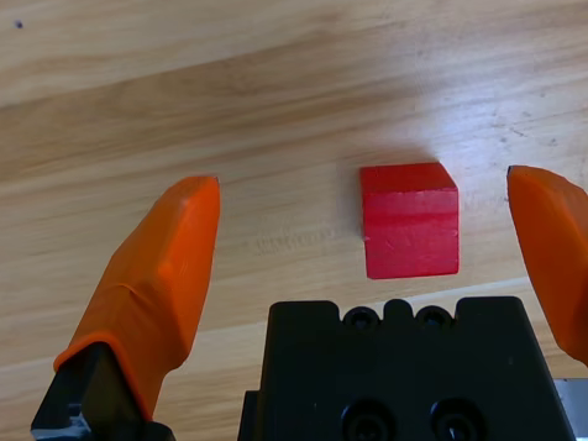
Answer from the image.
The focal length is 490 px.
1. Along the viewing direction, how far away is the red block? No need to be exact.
8 inches
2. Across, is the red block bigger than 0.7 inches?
Yes
